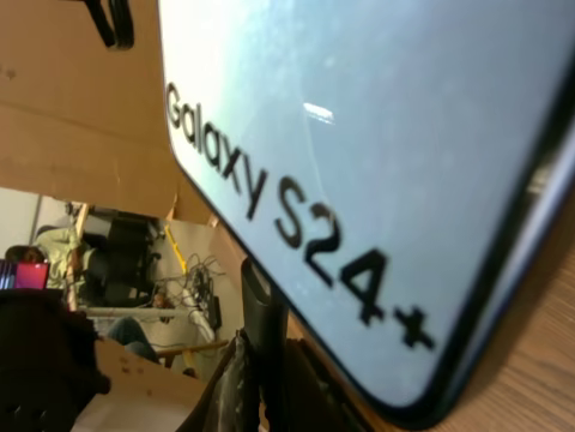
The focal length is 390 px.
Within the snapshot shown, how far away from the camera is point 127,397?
256 mm

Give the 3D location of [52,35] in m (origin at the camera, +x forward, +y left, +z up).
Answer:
(0.605, 0.378, 0.290)

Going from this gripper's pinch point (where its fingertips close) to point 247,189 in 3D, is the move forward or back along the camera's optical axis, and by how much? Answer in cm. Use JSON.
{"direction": "back", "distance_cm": 3.9}

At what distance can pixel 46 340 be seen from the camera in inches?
8.99

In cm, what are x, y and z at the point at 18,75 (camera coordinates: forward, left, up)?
(60.3, 43.2, 22.6)

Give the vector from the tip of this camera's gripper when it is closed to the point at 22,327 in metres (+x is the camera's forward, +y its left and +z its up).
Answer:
(0.133, 0.157, -0.033)

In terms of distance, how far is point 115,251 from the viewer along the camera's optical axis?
3.326 meters

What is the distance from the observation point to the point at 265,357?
3.17 inches

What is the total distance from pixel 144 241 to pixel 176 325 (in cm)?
113.9

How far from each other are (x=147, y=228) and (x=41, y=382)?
11.877 feet

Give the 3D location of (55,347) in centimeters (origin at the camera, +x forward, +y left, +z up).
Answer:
(22.9, 14.0, -7.9)

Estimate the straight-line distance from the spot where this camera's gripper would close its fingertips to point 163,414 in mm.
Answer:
232

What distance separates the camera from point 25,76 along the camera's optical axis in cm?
60.8

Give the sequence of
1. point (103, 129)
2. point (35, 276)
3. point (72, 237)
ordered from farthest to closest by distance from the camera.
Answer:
point (72, 237), point (35, 276), point (103, 129)

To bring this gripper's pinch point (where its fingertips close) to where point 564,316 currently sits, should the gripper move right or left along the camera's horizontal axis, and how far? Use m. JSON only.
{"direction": "right", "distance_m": 0.235}

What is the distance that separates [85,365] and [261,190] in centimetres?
24.6

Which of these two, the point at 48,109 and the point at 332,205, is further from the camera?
the point at 48,109

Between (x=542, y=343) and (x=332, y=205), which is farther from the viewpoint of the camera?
(x=542, y=343)

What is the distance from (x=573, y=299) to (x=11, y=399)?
40.4cm

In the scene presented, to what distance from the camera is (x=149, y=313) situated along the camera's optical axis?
2647mm

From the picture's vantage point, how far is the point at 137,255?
11.469ft

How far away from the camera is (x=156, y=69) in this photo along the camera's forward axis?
700mm

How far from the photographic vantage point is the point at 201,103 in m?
0.064

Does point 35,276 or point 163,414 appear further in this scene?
point 35,276

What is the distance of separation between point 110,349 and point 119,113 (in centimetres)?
54.1

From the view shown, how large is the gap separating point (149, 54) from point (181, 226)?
8.741 ft

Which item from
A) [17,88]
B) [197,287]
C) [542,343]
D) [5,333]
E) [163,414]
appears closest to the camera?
[5,333]
